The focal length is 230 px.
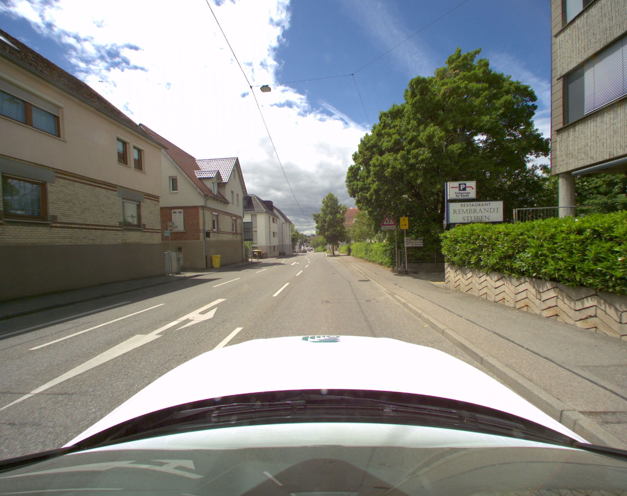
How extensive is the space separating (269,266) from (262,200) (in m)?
31.3

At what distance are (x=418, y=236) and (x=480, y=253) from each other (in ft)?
21.2

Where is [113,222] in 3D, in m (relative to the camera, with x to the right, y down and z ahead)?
(-9.59, -1.11, 11.03)

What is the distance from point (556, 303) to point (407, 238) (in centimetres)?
852

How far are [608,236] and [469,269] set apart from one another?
136 inches

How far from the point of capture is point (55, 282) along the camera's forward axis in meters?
8.58

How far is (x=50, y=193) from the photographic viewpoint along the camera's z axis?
854cm

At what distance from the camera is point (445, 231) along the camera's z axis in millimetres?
7706

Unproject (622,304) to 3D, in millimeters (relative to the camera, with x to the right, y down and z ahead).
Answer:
(4186, 776, 3222)

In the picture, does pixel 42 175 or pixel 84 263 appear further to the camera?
pixel 84 263

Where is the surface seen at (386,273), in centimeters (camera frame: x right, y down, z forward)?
(359, 139, 1234)

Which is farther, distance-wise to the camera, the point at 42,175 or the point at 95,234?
the point at 95,234

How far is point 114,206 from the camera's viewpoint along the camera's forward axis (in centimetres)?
1107

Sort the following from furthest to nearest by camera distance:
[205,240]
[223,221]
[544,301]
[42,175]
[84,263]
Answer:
[223,221], [205,240], [84,263], [42,175], [544,301]

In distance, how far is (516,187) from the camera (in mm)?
12510

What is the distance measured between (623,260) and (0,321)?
11888mm

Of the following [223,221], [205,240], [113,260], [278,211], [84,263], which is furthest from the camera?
[278,211]

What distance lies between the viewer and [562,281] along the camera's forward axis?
3.98 metres

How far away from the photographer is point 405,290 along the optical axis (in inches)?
305

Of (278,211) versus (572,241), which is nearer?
(572,241)

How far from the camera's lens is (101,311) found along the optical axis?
611 centimetres

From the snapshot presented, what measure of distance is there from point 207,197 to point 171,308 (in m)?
15.4

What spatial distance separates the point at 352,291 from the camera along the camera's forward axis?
812 centimetres
